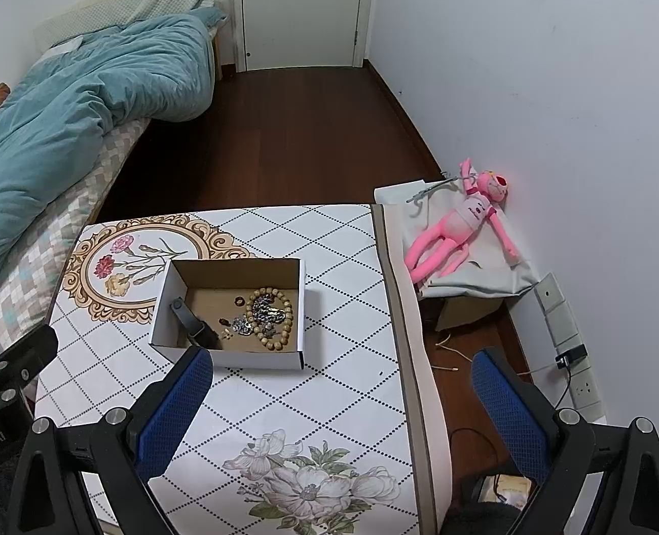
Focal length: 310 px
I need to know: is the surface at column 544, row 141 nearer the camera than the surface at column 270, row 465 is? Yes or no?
No

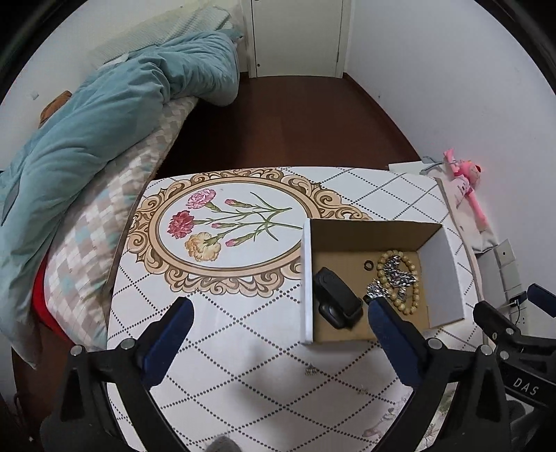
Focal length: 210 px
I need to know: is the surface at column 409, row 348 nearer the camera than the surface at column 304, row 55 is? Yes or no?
Yes

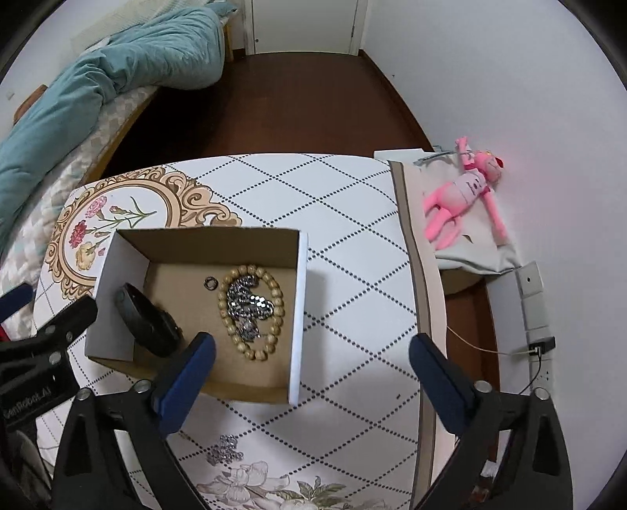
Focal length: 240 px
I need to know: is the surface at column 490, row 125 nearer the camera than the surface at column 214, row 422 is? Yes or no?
No

